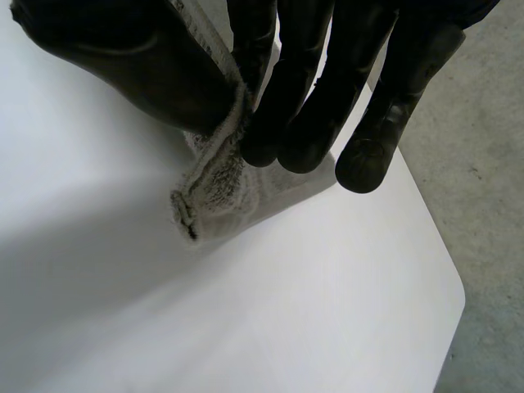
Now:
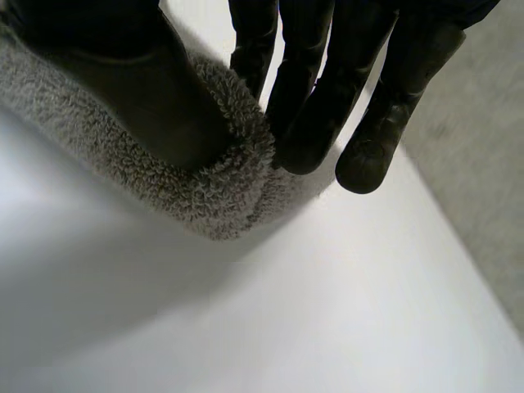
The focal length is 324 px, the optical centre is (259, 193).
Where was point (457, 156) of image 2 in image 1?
[422, 110]
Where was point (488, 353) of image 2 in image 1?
[419, 273]
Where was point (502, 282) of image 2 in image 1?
[447, 222]
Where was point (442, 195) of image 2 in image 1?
[406, 145]
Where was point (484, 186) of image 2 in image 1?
[441, 138]
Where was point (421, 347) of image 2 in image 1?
[356, 258]
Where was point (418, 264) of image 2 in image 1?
[369, 199]
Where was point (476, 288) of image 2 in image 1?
[423, 225]
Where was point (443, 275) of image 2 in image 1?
[392, 211]
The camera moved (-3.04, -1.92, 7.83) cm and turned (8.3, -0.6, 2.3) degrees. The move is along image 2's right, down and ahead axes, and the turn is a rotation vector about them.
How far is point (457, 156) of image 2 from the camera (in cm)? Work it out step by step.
Same point in image 1: (422, 110)
Lens distortion: small
Without the rotation = (422, 110) rotated by (-8.3, 0.6, -2.3) degrees = (419, 152)
Disparity in x = 419 - 457 = -38 px
Pixels from centre = 419 - 259 = 160 px
Depth = (focal length × move right - pixels from centre × move ahead) / disparity = (324 × (-3.04) - 160 × 7.83) / (-38) = (-984.96 - 1252.8) / (-38) = -2237.76 / (-38) = 58.9 cm
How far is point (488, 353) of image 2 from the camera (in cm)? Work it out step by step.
Same point in image 1: (419, 273)
Lens distortion: small
Without the rotation = (419, 273) rotated by (-8.3, 0.6, -2.3) degrees = (435, 319)
Disparity in x = 435 - 488 = -53 px
Pixels from centre = 435 - 259 = 176 px
Depth = (focal length × move right - pixels from centre × move ahead) / disparity = (324 × (-3.04) - 176 × 7.83) / (-53) = (-984.96 - 1378.08) / (-53) = -2363.04 / (-53) = 44.6 cm
